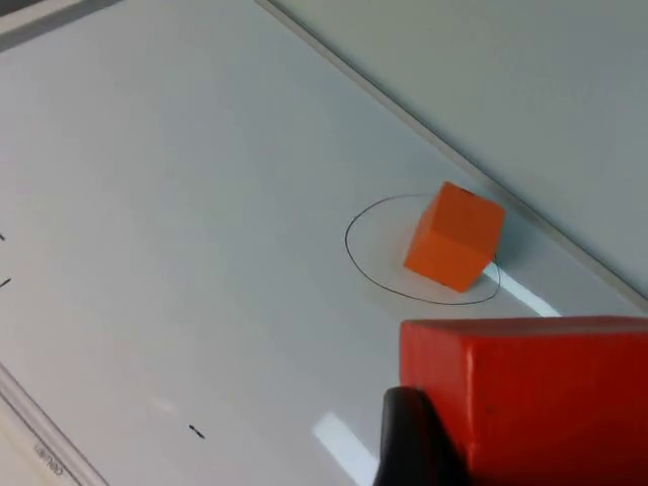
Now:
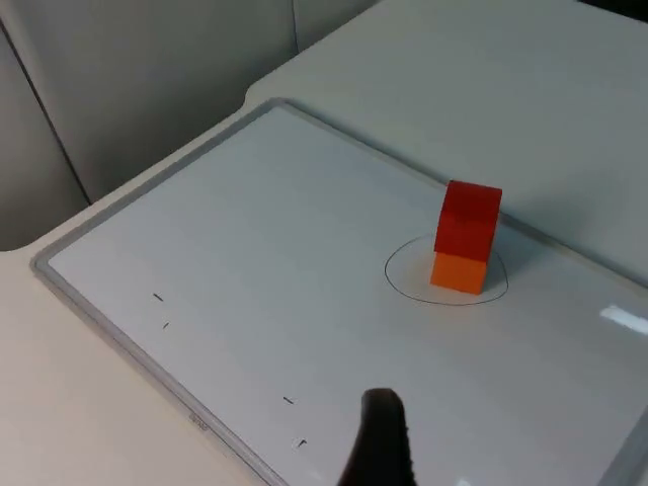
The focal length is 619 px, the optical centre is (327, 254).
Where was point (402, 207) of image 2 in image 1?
[369, 149]
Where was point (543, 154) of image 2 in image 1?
[541, 107]
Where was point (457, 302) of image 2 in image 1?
[435, 298]
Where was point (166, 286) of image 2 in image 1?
[10, 218]
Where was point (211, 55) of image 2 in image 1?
out of view
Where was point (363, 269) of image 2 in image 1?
[314, 234]
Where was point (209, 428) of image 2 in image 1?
[65, 467]
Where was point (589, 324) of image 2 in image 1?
hidden
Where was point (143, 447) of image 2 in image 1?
out of view
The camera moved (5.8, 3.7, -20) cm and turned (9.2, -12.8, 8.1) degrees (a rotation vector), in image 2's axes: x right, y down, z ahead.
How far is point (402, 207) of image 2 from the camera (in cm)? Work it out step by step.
Match in image 1: (369, 149)
Lens distortion: small
With the camera's turn undone = (369, 149) rotated by (-9.2, 12.8, -8.1) degrees = (502, 232)
Shift in x = 502 - 402 = 100 px
Pixels from centre = 502 - 327 = 175 px
Depth = (focal length * move right - pixels from centre * move ahead) / shift = (619 * 5.8 - 175 * (-20)) / 100 = (3590.2 - (-3500)) / 100 = 7090.2 / 100 = 70.9 cm
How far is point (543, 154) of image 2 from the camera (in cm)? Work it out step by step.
Match in image 1: (541, 107)
Lens distortion: small
With the camera's turn undone = (541, 107) rotated by (-9.2, 12.8, -8.1) degrees = (683, 158)
Shift in x = 683 - 543 = 140 px
Pixels from centre = 683 - 327 = 356 px
Depth = (focal length * move right - pixels from centre * move ahead) / shift = (619 * 5.8 - 356 * (-20)) / 140 = (3590.2 - (-7120)) / 140 = 10710.2 / 140 = 76.5 cm
